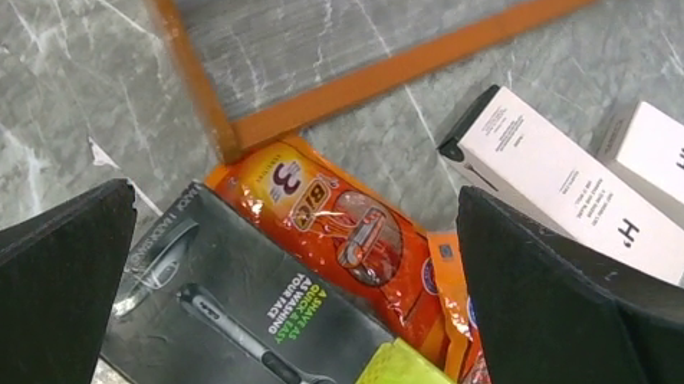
Question: Treating the picture as a map oriented with north at the top, which is further south: the lime-green-and-black pack at (275, 335) or the orange packets at (342, 232)?
A. the lime-green-and-black pack
B. the orange packets
Answer: A

Question: Turn the image upside down: which of the lime-green-and-black pack at (275, 335) or the orange packets at (342, 232) would now appear lower?
A. the orange packets
B. the lime-green-and-black pack
Answer: A

